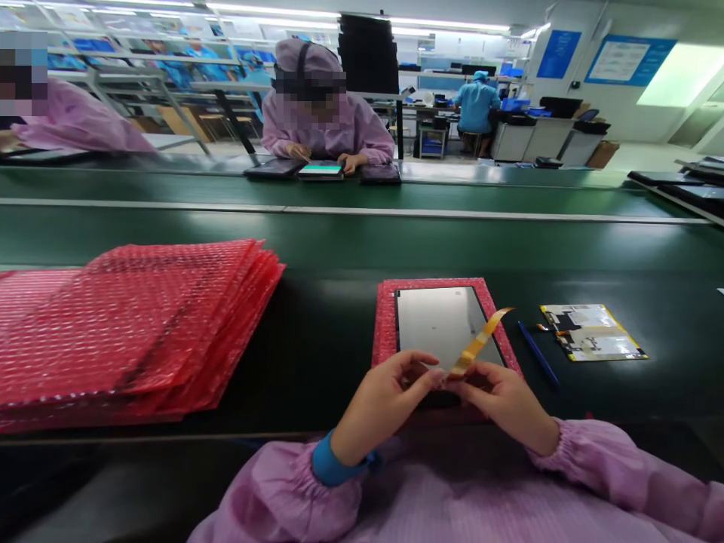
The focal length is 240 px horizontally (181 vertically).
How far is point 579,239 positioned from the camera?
797 millimetres

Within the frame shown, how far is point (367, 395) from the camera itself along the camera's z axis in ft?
0.78

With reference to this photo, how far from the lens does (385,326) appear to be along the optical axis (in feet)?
1.27

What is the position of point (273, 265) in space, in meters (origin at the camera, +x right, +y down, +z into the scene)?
(-0.140, -0.012, 0.467)

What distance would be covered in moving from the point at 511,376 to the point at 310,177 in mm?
1001

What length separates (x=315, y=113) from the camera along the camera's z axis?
99.2 centimetres

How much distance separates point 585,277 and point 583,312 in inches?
32.64

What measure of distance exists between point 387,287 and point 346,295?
35.08 inches

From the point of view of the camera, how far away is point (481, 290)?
409 millimetres

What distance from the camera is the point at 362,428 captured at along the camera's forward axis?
22.1 centimetres

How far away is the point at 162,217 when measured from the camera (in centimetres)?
132.6

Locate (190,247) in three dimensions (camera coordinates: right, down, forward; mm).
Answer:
(-249, -47, 456)

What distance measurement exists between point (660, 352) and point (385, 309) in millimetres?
1351

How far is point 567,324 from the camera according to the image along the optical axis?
33.0cm

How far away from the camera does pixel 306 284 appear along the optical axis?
1.33 meters

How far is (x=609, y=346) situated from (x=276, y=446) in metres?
0.48

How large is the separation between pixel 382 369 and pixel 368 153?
1168 mm

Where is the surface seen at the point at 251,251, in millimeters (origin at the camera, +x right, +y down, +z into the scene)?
(-165, -42, 444)
